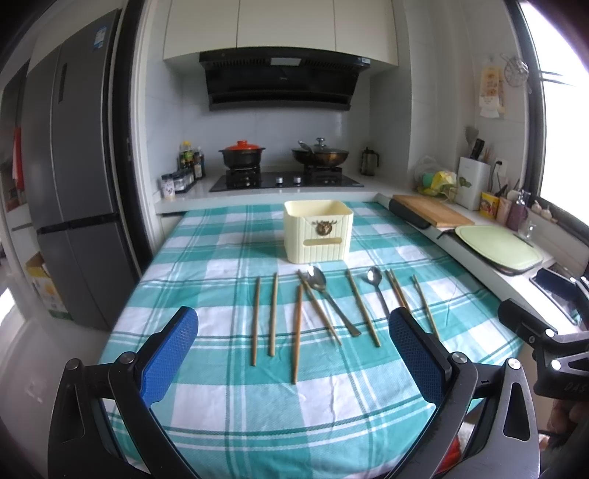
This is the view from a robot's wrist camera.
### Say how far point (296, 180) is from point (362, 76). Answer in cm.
They're about 99.5 cm apart.

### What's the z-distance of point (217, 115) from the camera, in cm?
The camera is 123.2 cm from point (217, 115).

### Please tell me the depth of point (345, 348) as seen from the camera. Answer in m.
Maybe 0.337 m.

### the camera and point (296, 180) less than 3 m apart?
Yes

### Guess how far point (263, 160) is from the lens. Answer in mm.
About 1417 mm from the camera.

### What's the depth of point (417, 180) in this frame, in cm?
It's 103.7 cm away.

